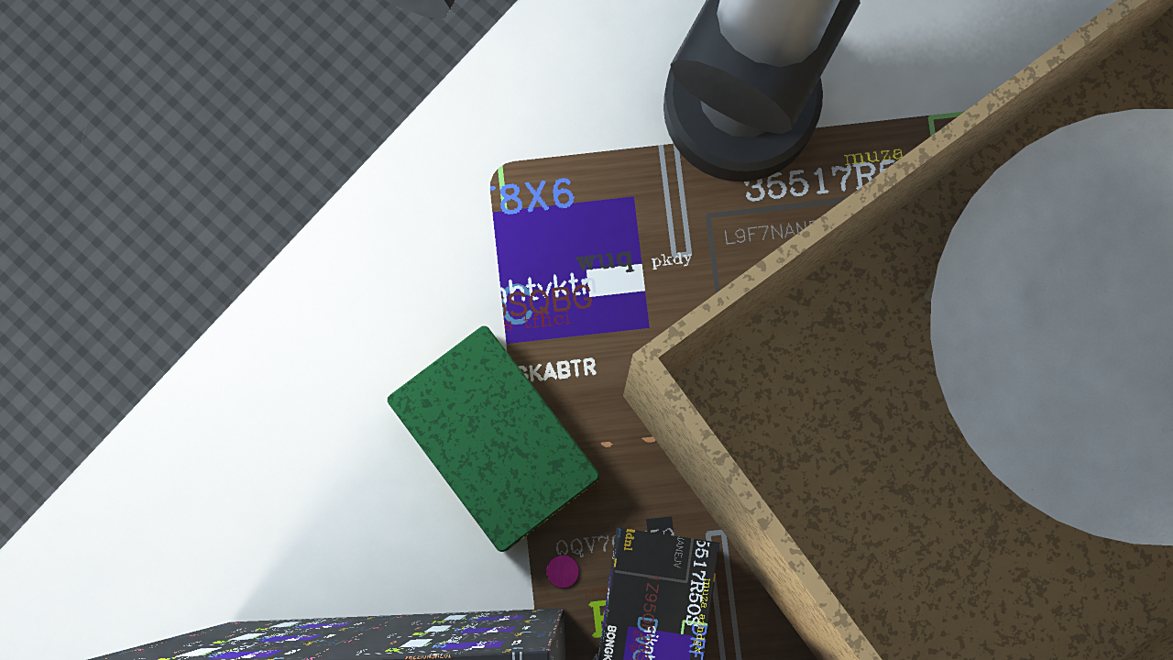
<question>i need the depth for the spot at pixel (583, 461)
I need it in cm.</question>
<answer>About 86.7 cm</answer>
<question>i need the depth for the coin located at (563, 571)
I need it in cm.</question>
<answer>About 88.7 cm</answer>
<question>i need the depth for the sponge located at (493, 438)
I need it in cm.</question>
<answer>About 86.9 cm</answer>
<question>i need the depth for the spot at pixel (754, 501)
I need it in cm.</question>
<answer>About 67.5 cm</answer>
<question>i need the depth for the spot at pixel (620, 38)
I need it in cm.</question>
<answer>About 93.0 cm</answer>
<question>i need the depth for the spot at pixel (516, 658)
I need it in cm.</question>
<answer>About 58.1 cm</answer>
